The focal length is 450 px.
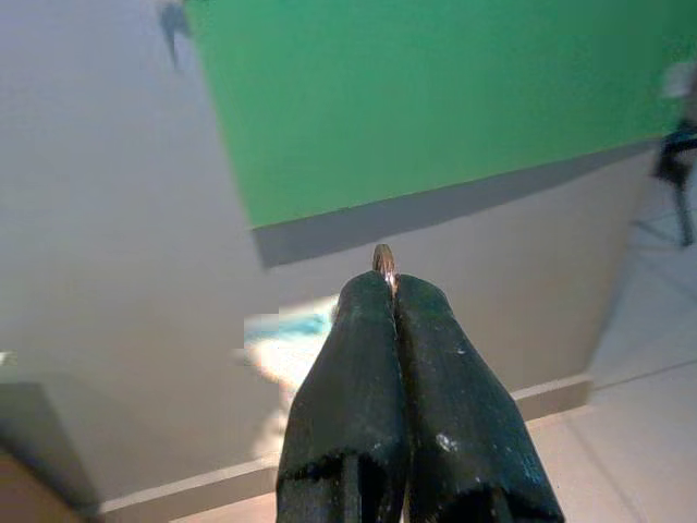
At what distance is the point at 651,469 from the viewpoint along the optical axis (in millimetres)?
834

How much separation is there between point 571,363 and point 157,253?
2.538 feet

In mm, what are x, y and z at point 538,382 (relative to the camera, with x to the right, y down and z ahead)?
(379, 237, 878)

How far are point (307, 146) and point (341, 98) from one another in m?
0.07

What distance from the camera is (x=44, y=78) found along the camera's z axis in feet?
1.39

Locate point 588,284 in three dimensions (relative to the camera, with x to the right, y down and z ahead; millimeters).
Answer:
(421, 36, 769)

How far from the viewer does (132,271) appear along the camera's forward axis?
556 mm

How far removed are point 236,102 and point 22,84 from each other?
0.657 feet

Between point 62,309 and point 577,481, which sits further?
point 577,481

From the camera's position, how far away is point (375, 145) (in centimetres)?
52.0

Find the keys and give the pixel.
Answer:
[382,259]

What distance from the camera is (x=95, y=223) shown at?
0.51 meters

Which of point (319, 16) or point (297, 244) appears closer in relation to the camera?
point (319, 16)

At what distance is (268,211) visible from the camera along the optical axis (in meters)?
0.54

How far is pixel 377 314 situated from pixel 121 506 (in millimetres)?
934

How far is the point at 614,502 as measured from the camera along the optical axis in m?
0.80

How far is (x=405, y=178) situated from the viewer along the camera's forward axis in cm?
55.0

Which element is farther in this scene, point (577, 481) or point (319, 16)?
point (577, 481)
